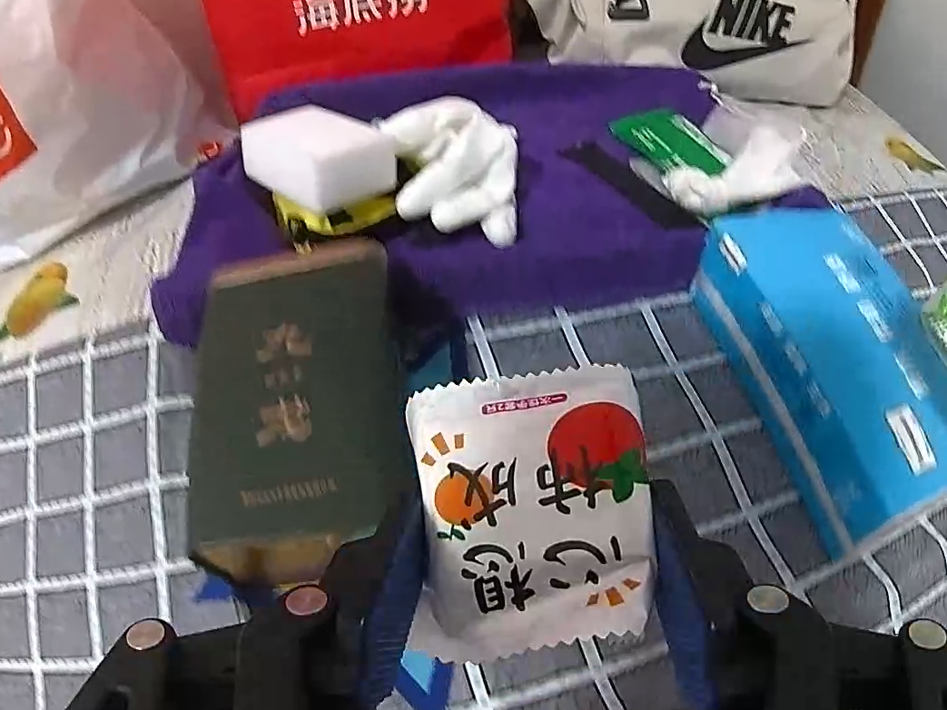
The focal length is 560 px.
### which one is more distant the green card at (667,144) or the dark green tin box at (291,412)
The green card

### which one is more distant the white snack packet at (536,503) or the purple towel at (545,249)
The purple towel

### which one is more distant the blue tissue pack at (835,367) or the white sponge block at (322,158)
The white sponge block

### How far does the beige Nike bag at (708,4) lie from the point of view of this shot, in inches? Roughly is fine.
15 inches

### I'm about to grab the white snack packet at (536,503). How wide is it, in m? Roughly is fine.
0.04 metres

